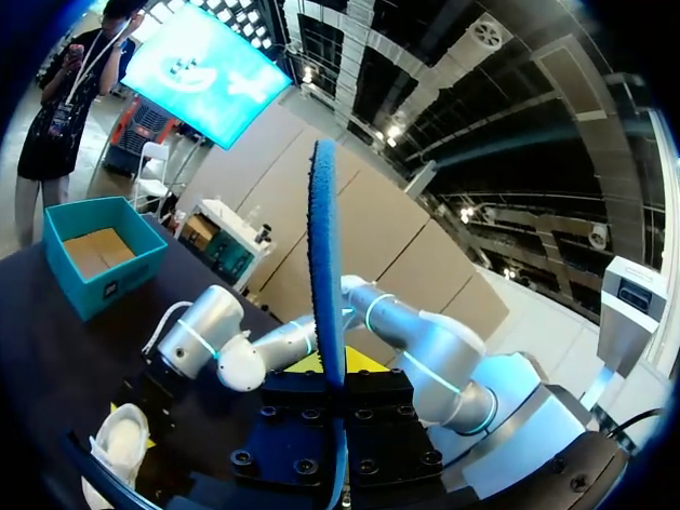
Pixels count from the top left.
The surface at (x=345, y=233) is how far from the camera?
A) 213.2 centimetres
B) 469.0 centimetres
A
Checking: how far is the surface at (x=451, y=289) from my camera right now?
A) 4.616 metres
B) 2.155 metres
B
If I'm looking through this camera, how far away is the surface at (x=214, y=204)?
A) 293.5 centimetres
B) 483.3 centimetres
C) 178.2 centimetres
C
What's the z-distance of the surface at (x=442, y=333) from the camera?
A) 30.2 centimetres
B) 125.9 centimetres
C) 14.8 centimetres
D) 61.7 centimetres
A
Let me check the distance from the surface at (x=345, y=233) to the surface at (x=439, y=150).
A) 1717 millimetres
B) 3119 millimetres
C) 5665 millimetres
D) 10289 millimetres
C
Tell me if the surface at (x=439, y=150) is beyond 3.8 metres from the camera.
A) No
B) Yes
B
